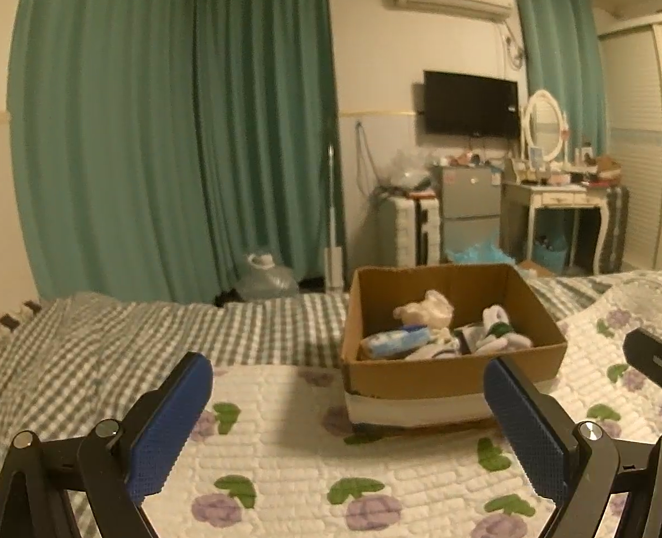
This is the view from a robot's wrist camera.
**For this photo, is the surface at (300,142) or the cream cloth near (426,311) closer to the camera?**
the cream cloth near (426,311)

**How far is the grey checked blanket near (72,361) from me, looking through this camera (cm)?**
around 37.1 cm

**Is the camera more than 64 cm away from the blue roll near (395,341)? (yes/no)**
no

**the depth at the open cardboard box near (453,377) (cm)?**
around 26.9 cm

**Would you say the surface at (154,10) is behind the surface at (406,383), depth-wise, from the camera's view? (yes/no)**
yes

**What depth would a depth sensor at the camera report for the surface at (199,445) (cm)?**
around 30.3 cm

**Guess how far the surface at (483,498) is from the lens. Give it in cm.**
around 23.1 cm

